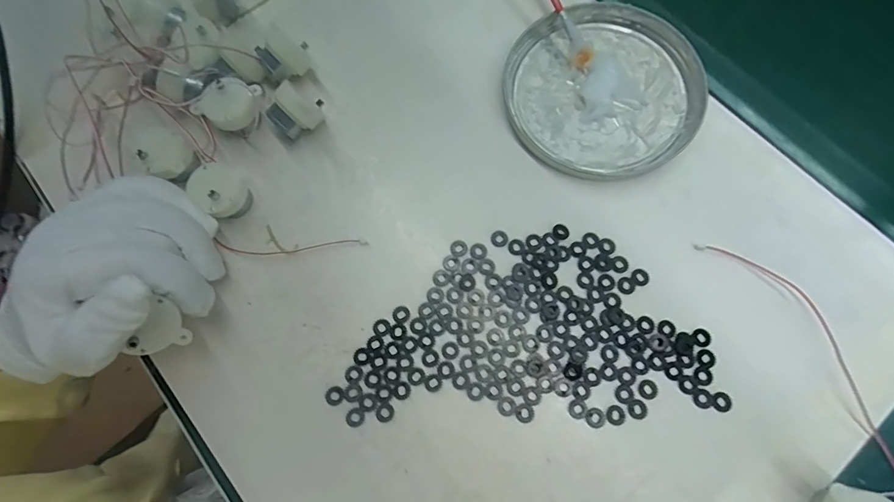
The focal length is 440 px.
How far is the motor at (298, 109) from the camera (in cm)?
28.8
